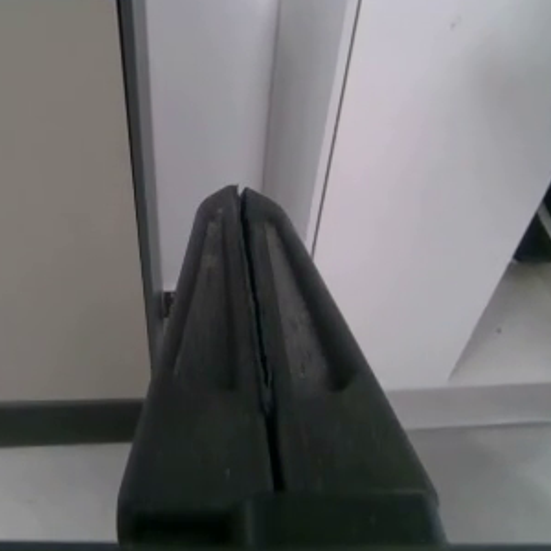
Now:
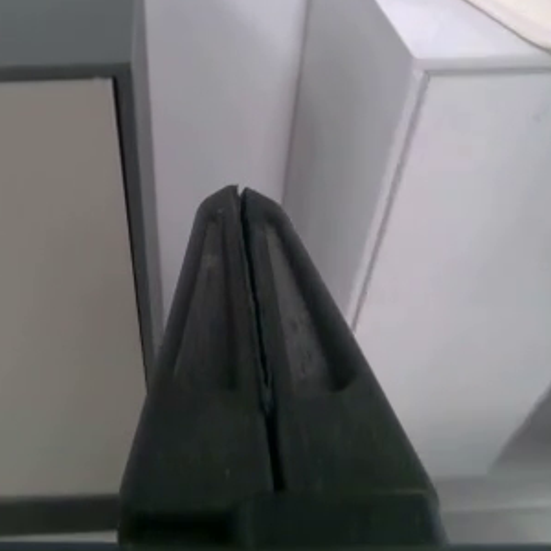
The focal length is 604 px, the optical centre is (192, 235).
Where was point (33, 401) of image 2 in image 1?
[46, 299]
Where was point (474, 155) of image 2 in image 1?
[406, 60]
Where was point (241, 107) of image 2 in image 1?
[226, 54]
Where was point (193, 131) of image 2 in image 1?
[185, 77]
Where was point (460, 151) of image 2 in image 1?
[394, 57]
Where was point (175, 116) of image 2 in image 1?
[169, 63]
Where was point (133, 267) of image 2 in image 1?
[132, 164]
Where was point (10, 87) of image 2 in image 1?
out of view
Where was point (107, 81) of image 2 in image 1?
out of view
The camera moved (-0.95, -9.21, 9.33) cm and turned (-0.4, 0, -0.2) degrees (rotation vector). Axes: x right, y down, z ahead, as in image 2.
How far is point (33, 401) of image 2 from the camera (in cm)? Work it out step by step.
In image 1: (46, 299)
Lens distortion: small
Without the rotation = (46, 299) rotated by (0.4, 0, 0.2) degrees = (46, 294)
Shift in y = 294 − 401 = -107 px
Pixels from centre = 294 − 235 = 59 px
Depth = (focal length × move down − pixels from centre × move ahead) / shift = (604 × (-9.21) − 59 × 9.33) / (-107) = (-5562.84 − 550.47) / (-107) = -6113.31 / (-107) = 57.1 cm
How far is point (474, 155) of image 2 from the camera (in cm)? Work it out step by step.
In image 1: (406, 60)
Lens distortion: small
Without the rotation = (406, 60) rotated by (0.4, 0, 0.2) degrees = (407, 56)
Shift in y = 56 − 155 = -99 px
Pixels from centre = 56 − 235 = -179 px
Depth = (focal length × move down − pixels from centre × move ahead) / shift = (604 × (-9.21) − (-179) × 9.33) / (-99) = (-5562.84 − (-1670.07)) / (-99) = -3892.77 / (-99) = 39.3 cm
